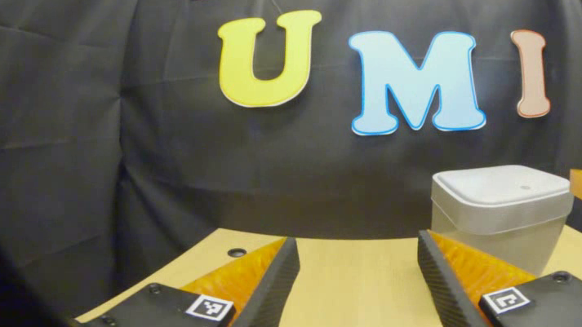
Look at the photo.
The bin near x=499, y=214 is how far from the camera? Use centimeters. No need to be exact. 26 centimetres
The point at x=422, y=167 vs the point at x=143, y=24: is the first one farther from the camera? no
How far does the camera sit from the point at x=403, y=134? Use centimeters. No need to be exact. 69 centimetres
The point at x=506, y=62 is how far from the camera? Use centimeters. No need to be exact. 55 centimetres
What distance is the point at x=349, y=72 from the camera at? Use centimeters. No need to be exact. 70 centimetres
